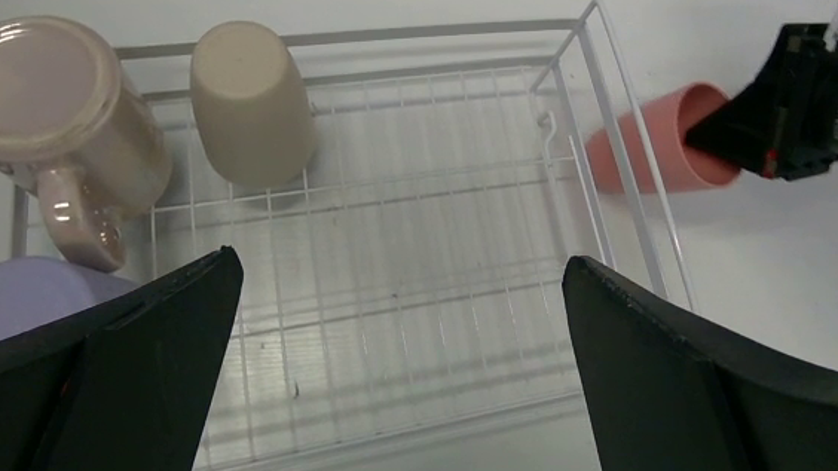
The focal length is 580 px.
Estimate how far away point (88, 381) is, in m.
0.085
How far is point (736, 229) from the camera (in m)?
0.516
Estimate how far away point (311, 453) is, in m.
0.396
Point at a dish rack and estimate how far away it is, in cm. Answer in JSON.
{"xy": [400, 317], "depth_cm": 44.3}
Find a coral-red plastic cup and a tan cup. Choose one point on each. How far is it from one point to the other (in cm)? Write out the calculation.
Coral-red plastic cup: pixel (687, 168), depth ≈ 39.8 cm
Tan cup: pixel (46, 104), depth ≈ 28.6 cm
Gap in the image plane ≈ 37.0 cm
Depth gap = 39.8 - 28.6 = 11.2 cm
Straight-line distance = √(gap in the image plane² + depth gap²) = √(37.0² + 11.2²) = 38.7 cm
